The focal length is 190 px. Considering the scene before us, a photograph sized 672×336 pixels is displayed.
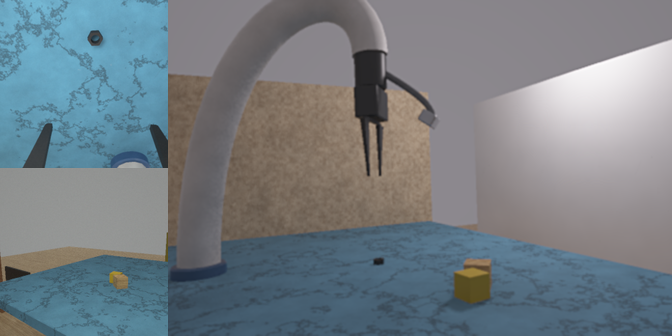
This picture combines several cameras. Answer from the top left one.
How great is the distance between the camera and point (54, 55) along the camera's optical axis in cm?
28.8

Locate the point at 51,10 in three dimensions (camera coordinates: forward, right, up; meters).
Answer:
(0.250, -0.044, 0.100)

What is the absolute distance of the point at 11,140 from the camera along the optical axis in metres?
0.404

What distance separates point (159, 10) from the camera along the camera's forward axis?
24.8 centimetres

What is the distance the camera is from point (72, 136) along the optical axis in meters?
0.396

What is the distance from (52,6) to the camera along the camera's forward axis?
0.247 m

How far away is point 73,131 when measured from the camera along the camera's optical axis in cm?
38.6

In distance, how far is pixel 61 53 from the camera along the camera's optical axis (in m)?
0.286

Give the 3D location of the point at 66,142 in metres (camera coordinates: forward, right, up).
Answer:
(0.407, -0.038, -0.128)

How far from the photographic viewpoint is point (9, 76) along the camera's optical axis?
31.1 cm

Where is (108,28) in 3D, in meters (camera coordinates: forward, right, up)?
(0.264, 0.035, 0.079)

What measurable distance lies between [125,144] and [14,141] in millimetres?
242

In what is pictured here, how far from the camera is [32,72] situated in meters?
0.307
